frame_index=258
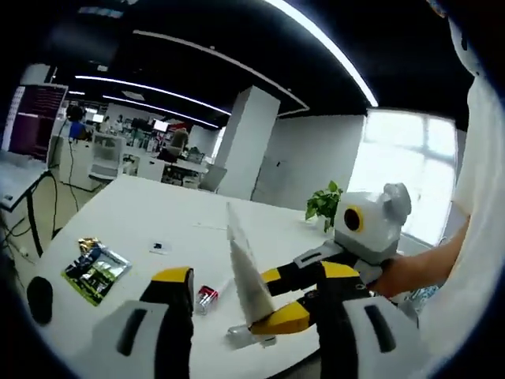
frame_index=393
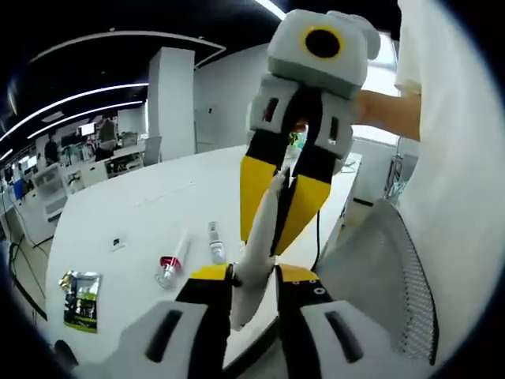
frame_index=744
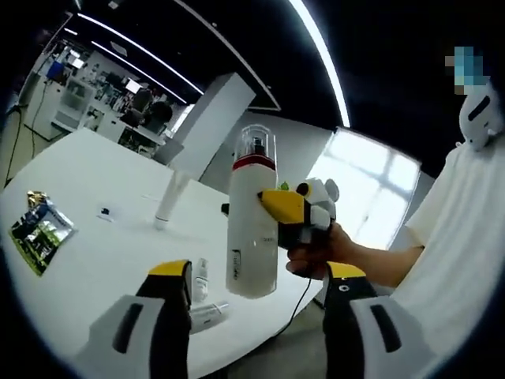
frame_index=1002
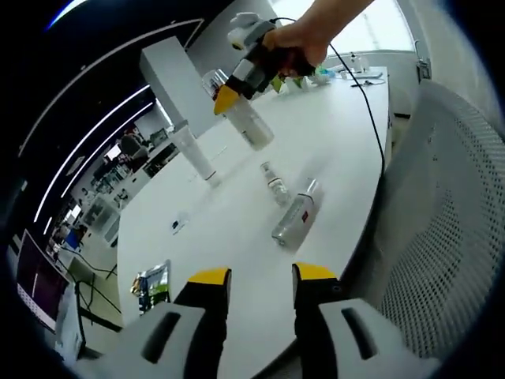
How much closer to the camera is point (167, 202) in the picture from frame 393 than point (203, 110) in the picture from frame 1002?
215.4 cm
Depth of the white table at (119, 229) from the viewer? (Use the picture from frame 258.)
36.0 cm
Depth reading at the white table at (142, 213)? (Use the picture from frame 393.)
45.3 cm
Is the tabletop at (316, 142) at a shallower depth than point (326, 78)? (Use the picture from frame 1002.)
Yes
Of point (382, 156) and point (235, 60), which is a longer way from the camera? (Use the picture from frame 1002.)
Point (235, 60)
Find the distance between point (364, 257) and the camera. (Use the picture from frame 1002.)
17.4 cm
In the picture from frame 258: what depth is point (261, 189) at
404.5 cm
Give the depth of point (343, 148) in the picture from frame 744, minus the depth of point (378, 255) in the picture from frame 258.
243.9 cm
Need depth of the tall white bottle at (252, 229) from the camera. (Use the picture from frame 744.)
12.9 cm
